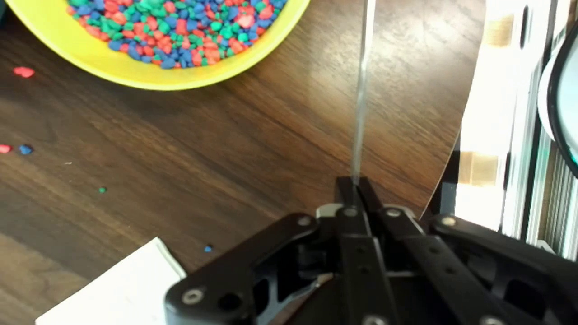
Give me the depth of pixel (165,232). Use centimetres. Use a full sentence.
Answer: In camera coordinates, pixel (165,232) has a depth of 25.8 centimetres.
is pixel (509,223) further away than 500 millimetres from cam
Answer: no
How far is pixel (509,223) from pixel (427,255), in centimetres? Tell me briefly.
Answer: Straight-line distance, pixel (509,223) to pixel (427,255): 38.2 centimetres.
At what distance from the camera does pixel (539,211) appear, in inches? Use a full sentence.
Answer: From the lens, pixel (539,211) is about 15.6 inches away.
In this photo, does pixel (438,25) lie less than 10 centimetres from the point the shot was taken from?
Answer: no
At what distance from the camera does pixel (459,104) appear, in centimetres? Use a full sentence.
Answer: In camera coordinates, pixel (459,104) has a depth of 25.2 centimetres.
